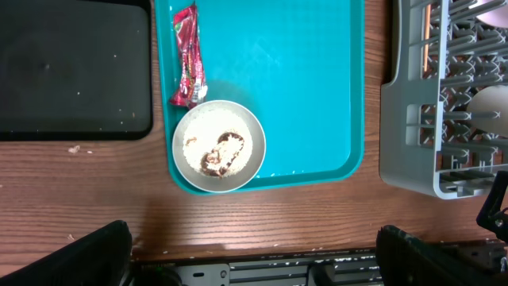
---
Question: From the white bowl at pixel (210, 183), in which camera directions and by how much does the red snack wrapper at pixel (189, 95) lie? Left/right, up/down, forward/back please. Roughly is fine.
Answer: left by 2 cm; up by 11 cm; back by 2 cm

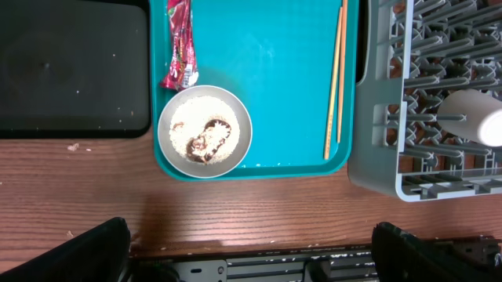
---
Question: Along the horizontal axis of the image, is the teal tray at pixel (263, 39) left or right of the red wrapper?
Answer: right

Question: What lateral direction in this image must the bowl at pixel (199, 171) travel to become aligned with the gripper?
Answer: right

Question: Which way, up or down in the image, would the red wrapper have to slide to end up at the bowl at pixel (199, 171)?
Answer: down

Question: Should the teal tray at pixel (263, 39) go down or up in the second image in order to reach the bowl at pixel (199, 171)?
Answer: down

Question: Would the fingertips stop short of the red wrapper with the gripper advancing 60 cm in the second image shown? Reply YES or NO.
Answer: NO

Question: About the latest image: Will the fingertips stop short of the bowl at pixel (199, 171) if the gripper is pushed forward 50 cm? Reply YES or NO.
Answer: NO

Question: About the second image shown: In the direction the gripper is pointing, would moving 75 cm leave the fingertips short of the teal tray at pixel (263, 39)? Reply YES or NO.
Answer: NO

